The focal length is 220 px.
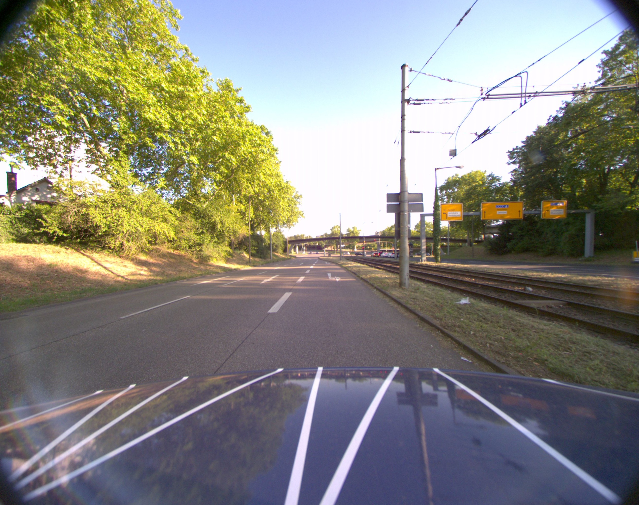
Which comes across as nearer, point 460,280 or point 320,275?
point 460,280

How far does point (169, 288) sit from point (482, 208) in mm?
30415

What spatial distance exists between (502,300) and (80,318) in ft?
42.3

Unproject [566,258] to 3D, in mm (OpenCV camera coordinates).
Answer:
(31103, 400, 28406)

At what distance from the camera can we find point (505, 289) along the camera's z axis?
9.46 meters

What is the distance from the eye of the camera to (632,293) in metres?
7.59

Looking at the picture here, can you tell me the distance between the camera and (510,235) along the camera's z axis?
3826cm

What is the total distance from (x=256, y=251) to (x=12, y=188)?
92.2 ft

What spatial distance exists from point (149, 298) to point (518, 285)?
16.6 metres

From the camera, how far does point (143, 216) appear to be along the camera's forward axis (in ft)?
51.0

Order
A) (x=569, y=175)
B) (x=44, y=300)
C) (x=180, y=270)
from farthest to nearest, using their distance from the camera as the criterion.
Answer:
1. (x=569, y=175)
2. (x=180, y=270)
3. (x=44, y=300)

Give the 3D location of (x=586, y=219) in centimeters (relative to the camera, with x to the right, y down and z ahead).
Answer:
(3021, -401, 2553)

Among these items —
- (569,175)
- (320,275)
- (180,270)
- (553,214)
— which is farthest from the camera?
(569,175)

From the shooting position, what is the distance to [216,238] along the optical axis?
83.5 ft

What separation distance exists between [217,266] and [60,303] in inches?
650

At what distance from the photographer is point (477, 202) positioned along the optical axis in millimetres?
39008

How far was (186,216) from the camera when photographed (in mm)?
27823

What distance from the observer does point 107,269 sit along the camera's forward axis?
13489mm

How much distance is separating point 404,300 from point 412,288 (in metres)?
2.28

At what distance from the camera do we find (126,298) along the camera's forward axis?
940 centimetres

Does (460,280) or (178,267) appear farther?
(178,267)

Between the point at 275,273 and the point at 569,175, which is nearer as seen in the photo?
the point at 275,273

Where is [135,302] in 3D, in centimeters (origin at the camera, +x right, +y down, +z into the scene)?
(-704, 181, 854)
